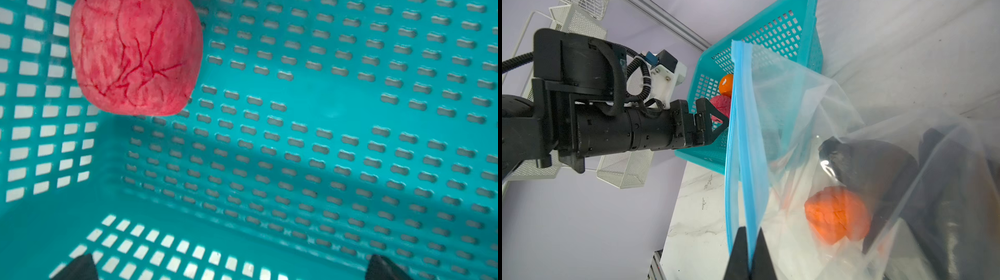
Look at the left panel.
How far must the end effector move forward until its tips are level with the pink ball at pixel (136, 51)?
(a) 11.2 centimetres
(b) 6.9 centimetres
(b)
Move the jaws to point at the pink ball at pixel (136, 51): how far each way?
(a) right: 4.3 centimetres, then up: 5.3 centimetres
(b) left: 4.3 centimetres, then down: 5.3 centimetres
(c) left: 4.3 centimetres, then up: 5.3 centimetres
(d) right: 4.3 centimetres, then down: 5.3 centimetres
(c)
